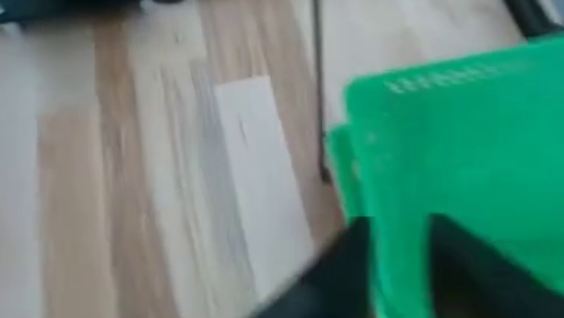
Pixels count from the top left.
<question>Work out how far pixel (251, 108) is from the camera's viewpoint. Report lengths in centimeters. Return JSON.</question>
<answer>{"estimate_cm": 39}</answer>
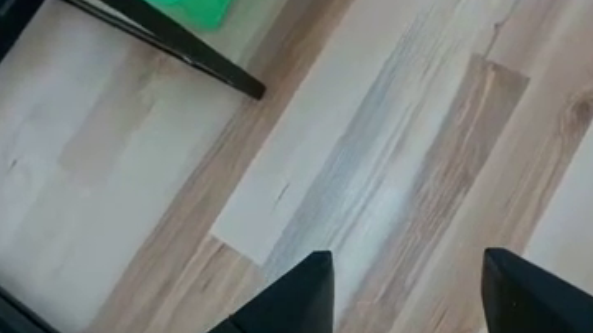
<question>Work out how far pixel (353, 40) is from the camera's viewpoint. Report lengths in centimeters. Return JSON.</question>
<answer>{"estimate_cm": 36}</answer>
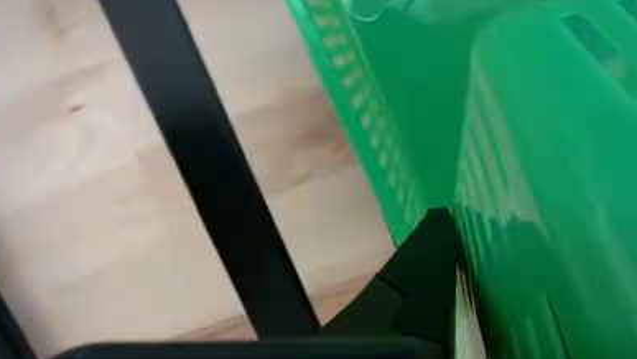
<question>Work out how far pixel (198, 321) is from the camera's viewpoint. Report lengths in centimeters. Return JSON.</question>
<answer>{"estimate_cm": 30}</answer>
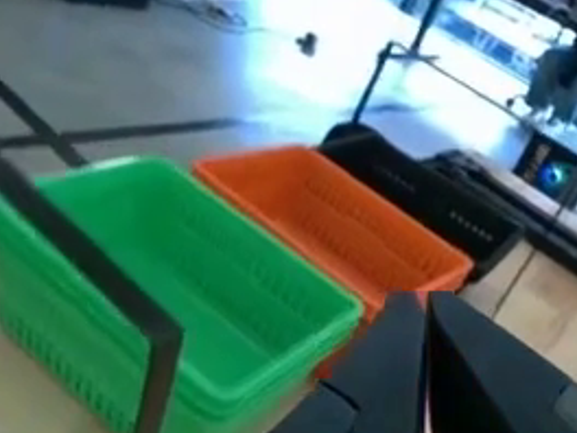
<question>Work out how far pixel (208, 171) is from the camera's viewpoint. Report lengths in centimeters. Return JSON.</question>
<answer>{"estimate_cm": 43}</answer>
